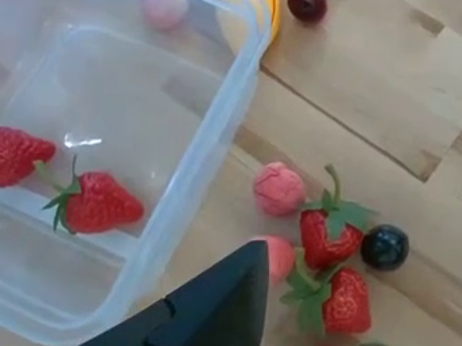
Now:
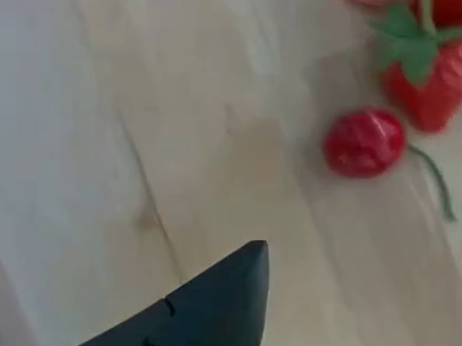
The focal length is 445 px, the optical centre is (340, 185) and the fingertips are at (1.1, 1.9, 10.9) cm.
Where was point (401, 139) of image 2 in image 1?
out of view
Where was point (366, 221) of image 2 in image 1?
out of view
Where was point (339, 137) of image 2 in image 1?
out of view
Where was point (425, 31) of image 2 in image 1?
[313, 287]
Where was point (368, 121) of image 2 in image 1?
out of view
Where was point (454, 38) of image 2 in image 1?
[335, 273]
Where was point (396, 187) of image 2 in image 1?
out of view
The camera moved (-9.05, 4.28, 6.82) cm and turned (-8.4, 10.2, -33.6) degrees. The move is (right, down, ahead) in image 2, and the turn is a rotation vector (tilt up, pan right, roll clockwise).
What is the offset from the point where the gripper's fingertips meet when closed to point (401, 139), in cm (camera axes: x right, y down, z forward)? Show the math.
In image 1: out of view, so can't triangulate
Depth by eye ≈ 14.1 cm
Right of the camera = (x − centre x) × depth ÷ focal length = (401 − 340) × 14.1 ÷ 445 = 1.9 cm
Down from the camera = (y − centre y) × depth ÷ focal length = (139 − 185) × 14.1 ÷ 445 = -1.5 cm
From the fingertips = (right, down, depth) − fingertips = (1.9, -1.5, 14.1) − (1.1, 1.9, 10.9) = (0.8, -3.4, 3.2) cm
Between the fingers? no
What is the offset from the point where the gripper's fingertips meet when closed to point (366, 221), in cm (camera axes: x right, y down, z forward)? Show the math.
In image 1: out of view, so can't triangulate
Depth by eye ≈ 15.6 cm
Right of the camera = (x − centre x) × depth ÷ focal length = (366 − 340) × 15.6 ÷ 445 = 0.9 cm
Down from the camera = (y − centre y) × depth ÷ focal length = (221 − 185) × 15.6 ÷ 445 = 1.3 cm
From the fingertips = (right, down, depth) − fingertips = (0.9, 1.3, 15.6) − (1.1, 1.9, 10.9) = (-0.2, -0.6, 4.7) cm
Between the fingers? no
